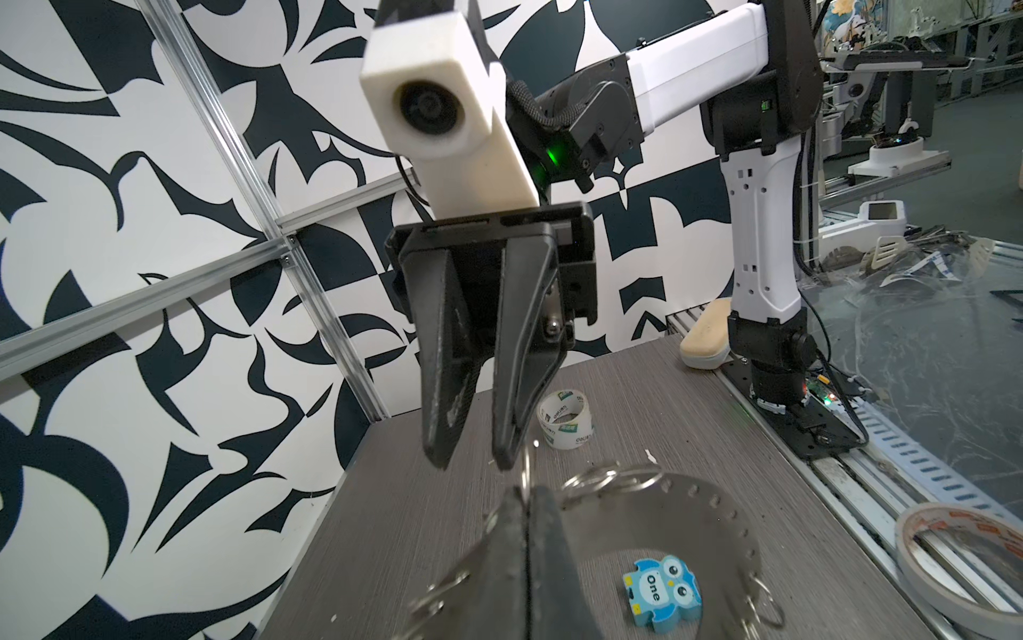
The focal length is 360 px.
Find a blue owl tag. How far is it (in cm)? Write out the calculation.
Position in the image: (662, 592)
Endpoints: (628, 603), (696, 583)
Size in pixels = √((696 - 628)² + (603 - 583)²) = 71 px
Actual size ≈ 6.8 cm
Distance from the camera = focal length · actual size / size in pixels = 360 · 6.8 / 71 = 34.5 cm
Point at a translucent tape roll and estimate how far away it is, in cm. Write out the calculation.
Position in the image: (562, 409)
Endpoints: (542, 427), (590, 411)
Size in pixels = √((590 - 542)² + (427 - 411)²) = 51 px
Actual size ≈ 8.0 cm
Distance from the camera = focal length · actual size / size in pixels = 360 · 8.0 / 51 = 56.5 cm
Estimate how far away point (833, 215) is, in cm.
100.3
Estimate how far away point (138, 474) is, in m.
0.427
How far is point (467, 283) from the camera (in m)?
0.173
